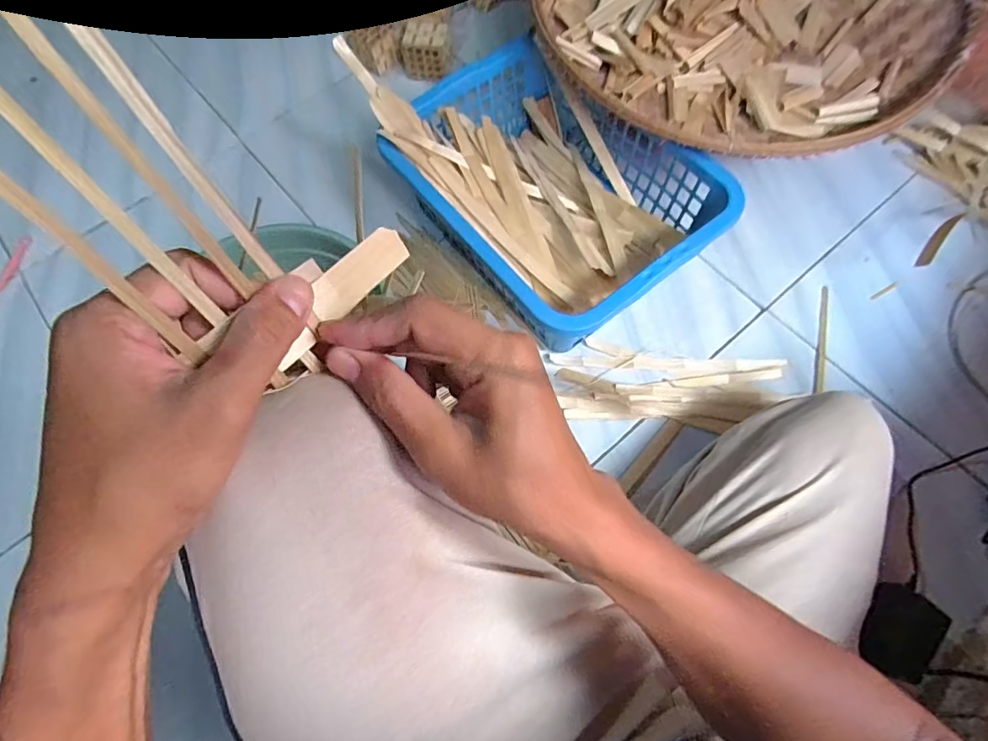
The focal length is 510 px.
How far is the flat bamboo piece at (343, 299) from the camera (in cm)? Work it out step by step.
Endpoints: (279, 366), (407, 248)
True size ≈ 8.1 cm
Apparent size = √((407 - 279)² + (366 - 248)²) = 174 px
Depth = focal length × true size / apparent size = 510 × 8.1 / 174 = 23.7 cm
